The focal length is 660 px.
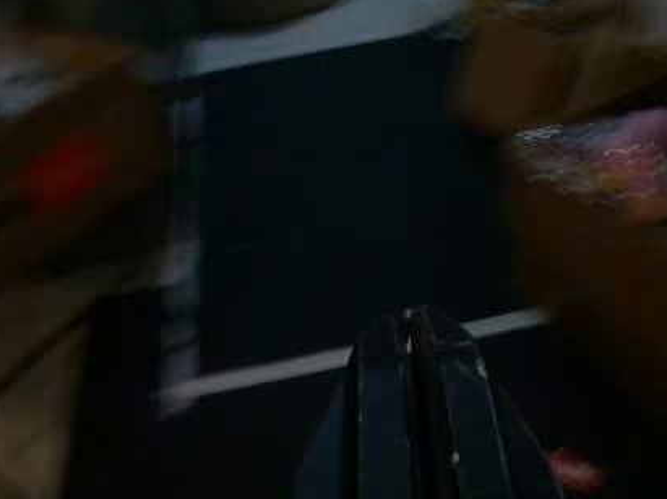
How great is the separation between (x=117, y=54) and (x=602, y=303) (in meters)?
0.737

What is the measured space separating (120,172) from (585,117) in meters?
0.659

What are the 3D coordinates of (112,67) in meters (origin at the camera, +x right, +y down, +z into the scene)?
(-0.270, -0.225, 0.828)

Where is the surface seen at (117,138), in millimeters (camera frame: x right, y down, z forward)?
(-276, -143, 866)

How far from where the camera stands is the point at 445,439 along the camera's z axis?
0.243 feet

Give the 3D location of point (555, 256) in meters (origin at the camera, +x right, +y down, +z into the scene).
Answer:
(0.327, 0.011, 0.962)

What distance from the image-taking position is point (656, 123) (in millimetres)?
890

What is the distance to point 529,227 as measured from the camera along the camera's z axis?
991 millimetres

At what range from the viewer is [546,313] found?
109.5 centimetres

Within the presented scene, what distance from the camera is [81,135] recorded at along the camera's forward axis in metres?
0.822

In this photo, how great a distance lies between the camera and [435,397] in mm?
79

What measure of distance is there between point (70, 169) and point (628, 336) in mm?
763

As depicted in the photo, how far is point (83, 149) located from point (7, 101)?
4.17 inches

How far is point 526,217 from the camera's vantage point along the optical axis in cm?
99.1

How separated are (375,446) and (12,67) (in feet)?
3.147

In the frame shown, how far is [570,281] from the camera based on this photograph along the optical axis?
37.71 inches

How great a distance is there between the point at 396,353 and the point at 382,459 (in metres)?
0.019

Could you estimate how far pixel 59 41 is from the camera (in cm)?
92.4
